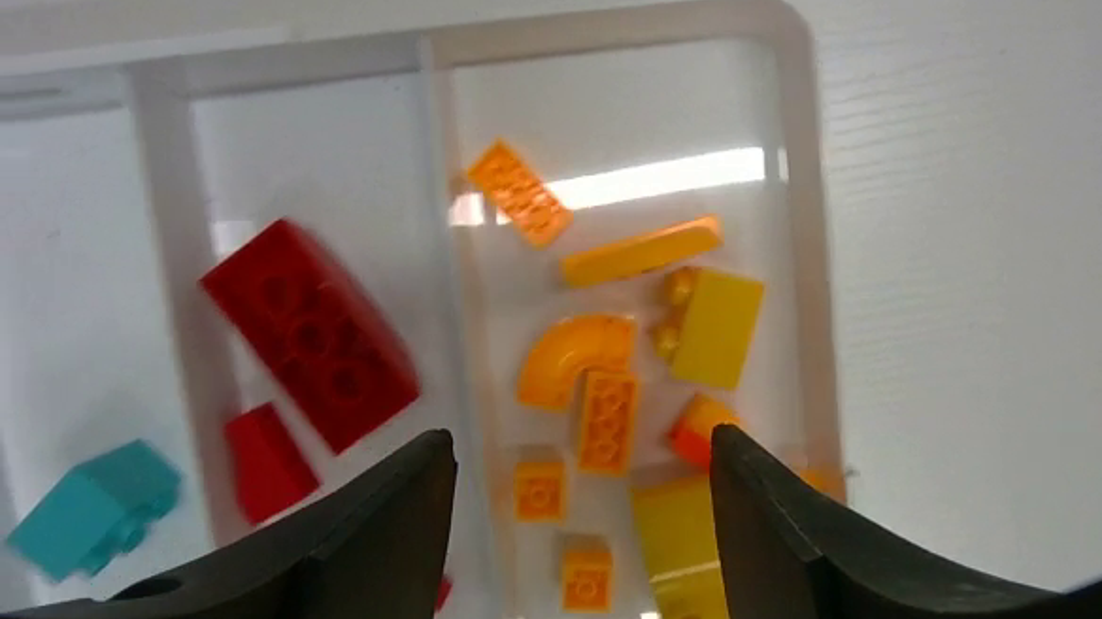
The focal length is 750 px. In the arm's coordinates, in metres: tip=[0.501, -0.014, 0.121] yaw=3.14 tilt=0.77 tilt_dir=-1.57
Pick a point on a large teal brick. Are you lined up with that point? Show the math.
Large teal brick: pixel (99, 510)
Going straight down, the gripper lands at: (594, 383)
Gap right in the image ≈ -0.141 m
Gap up in the image ≈ -0.031 m
Image right, in the arm's axes = (cos(yaw), sin(yaw)) = (cos(3.14), sin(3.14)) = (-1.000, 0.002)
Image up, in the arm's axes = (-sin(yaw), cos(yaw)) = (-0.002, -1.000)
Move = gap right × image right + gap up × image up = -0.141 × (-1.000, 0.002) + (-0.031) × (-0.002, -1.000) = (0.141, 0.031) m
Target = tip + move = (0.501, -0.014) + (0.141, 0.031) = (0.642, 0.017) m
Distance to move = √(0.141² + 0.031²) = 0.144 m
Lined up (within 0.02 m)? 0.144 ≥ 0.02, so no
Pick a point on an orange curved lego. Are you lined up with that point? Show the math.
Orange curved lego: pixel (597, 340)
Going straight down, the gripper lands at: (594, 383)
Gap right in the image ≈ 0.001 m
Gap up in the image ≈ 0.013 m
Image right, in the arm's axes = (cos(yaw), sin(yaw)) = (cos(3.14), sin(3.14)) = (-1.000, 0.002)
Image up, in the arm's axes = (-sin(yaw), cos(yaw)) = (-0.002, -1.000)
Move = gap right × image right + gap up × image up = 0.001 × (-1.000, 0.002) + 0.013 × (-0.002, -1.000) = (-0.001, -0.013) m
Target = tip + move = (0.501, -0.014) + (-0.001, -0.013) = (0.500, -0.027) m
Distance to move = √((-0.001)² + (-0.013)²) = 0.013 m
Lined up (within 0.02 m)? 0.013 < 0.02, so yes
